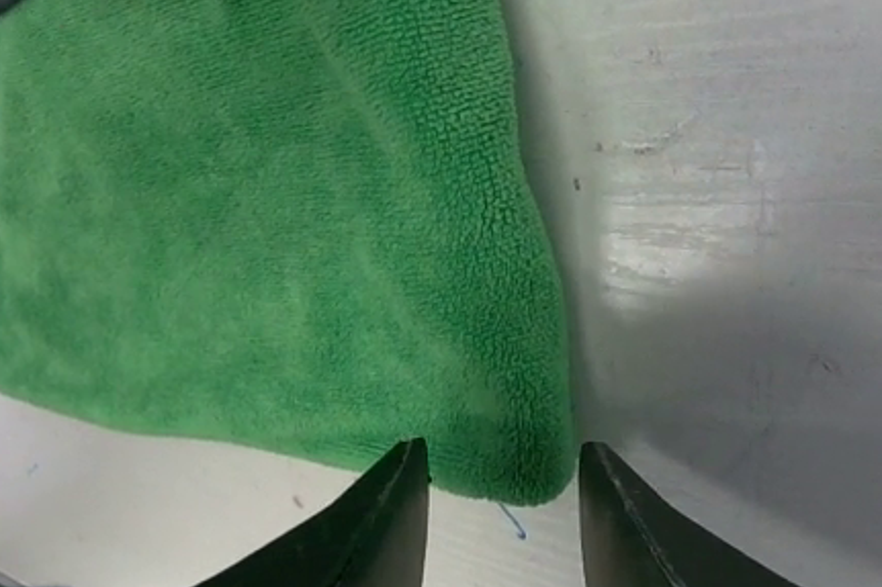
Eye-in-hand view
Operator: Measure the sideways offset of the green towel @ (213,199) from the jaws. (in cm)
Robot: left by 7.1 centimeters
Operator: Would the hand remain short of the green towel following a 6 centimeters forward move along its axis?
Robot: yep
